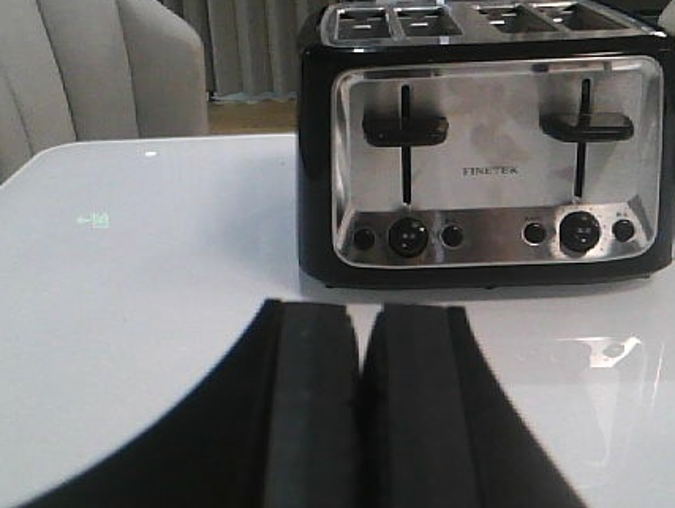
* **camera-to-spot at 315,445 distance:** 3 inches
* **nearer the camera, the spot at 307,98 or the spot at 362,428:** the spot at 362,428
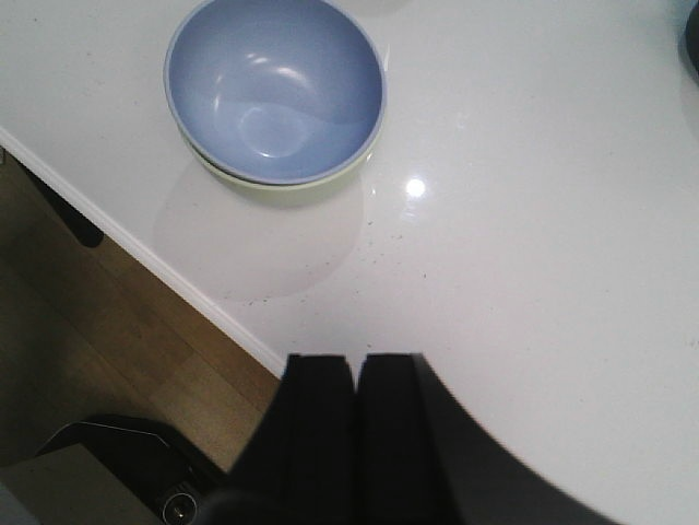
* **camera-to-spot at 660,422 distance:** 13 inches
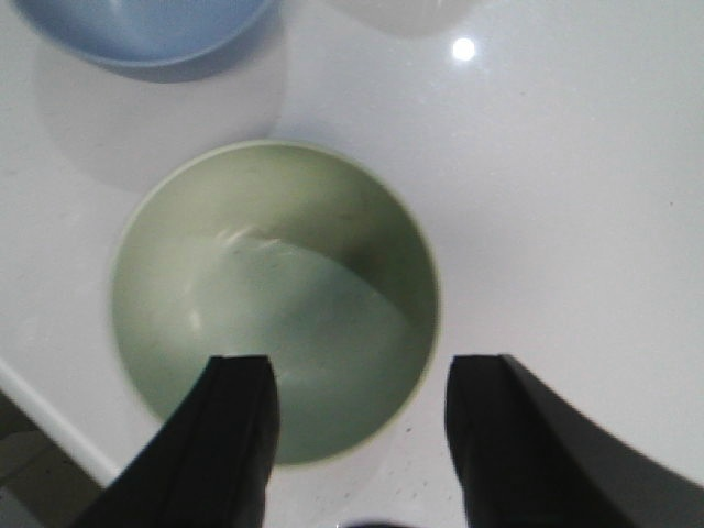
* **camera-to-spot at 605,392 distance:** 10 inches
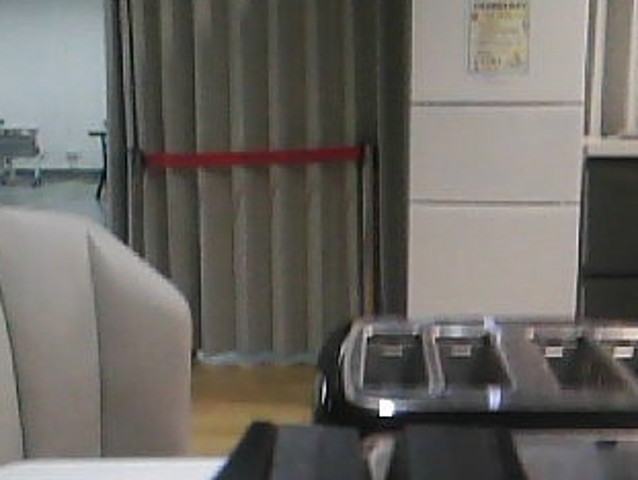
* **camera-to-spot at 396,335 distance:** 28 inches
